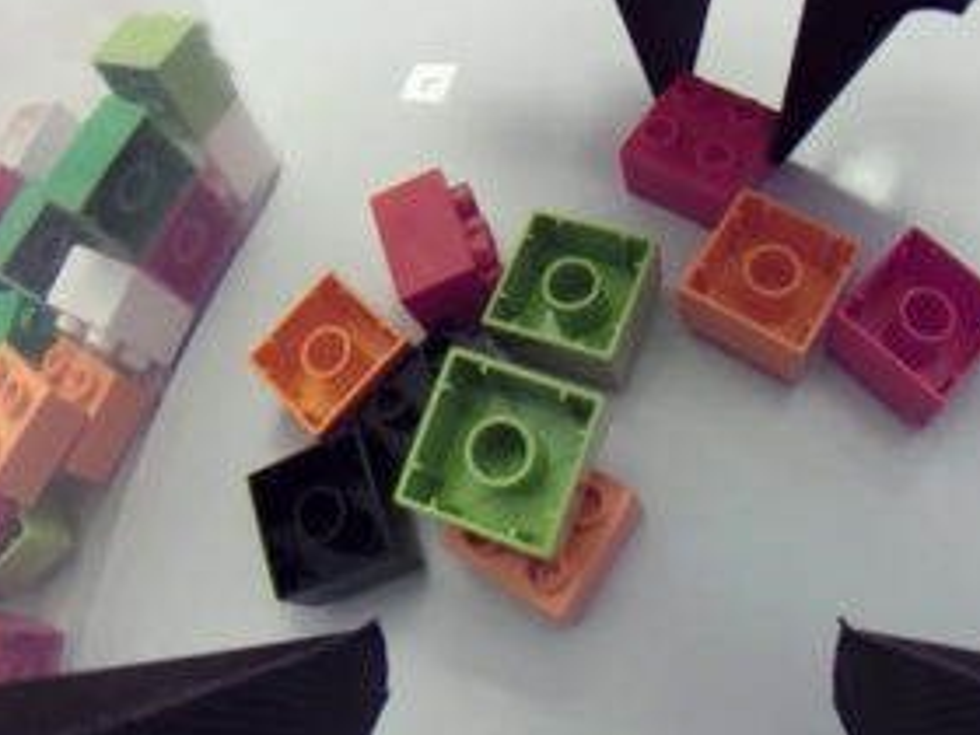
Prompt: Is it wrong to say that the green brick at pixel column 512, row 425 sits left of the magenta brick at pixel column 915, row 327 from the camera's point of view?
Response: no

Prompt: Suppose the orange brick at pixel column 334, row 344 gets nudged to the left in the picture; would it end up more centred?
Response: no

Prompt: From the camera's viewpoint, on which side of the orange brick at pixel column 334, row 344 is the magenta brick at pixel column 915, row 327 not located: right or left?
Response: left

